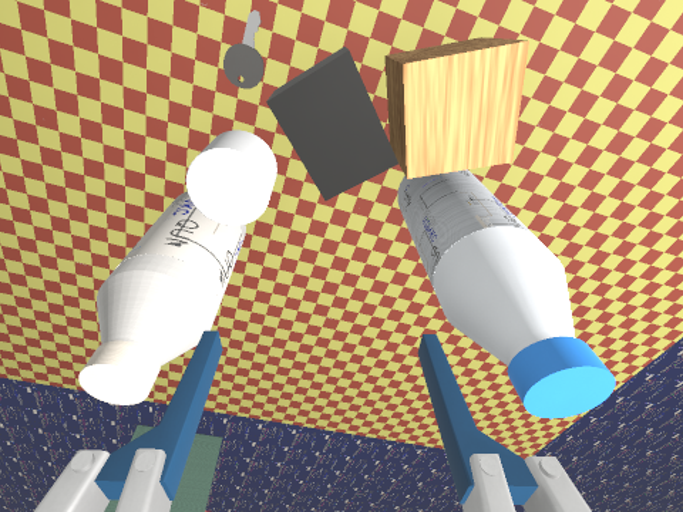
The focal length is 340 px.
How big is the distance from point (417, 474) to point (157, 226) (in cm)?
262.6

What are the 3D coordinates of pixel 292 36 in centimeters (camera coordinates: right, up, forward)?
(-3.0, 13.3, 20.6)

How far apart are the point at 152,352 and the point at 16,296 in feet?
0.85

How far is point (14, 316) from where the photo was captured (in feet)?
1.04

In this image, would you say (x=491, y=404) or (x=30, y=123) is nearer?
(x=30, y=123)

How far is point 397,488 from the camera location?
2411 millimetres

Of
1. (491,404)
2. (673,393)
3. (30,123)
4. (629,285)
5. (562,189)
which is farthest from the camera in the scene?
(673,393)

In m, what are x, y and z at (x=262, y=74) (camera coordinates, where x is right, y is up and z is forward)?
(-0.051, 0.114, 0.214)

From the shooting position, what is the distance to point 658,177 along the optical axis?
0.27 meters

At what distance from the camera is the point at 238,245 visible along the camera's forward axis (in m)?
0.25

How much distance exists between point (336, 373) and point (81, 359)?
27.6 centimetres

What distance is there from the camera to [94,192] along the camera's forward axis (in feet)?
0.83

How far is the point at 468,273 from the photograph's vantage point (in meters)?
0.15

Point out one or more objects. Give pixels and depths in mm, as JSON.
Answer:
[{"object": "key", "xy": [245, 57], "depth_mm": 208}, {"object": "bottle", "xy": [503, 292], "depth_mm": 144}, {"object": "cylinder", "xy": [232, 178], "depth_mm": 209}, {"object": "block", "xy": [333, 125], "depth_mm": 197}]

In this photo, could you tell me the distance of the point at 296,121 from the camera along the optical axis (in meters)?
0.19

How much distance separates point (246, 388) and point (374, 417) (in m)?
0.17

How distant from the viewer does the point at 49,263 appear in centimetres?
28.7

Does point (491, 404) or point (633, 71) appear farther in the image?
point (491, 404)
